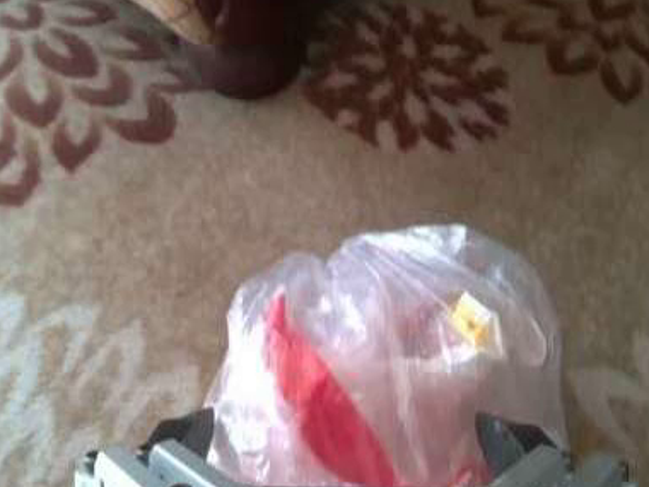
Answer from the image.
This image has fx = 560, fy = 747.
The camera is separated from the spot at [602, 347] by 0.39 m.
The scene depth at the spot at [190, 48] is 0.52 m.
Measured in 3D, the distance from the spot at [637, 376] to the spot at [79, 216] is 0.41 m.
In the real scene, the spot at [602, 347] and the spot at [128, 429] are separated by 0.32 m, point to point.
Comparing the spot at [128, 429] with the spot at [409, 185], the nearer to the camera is the spot at [128, 429].
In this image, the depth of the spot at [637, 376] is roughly 0.37 m.
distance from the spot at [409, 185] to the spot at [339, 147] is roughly 0.07 m
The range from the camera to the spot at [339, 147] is 0.49 m.
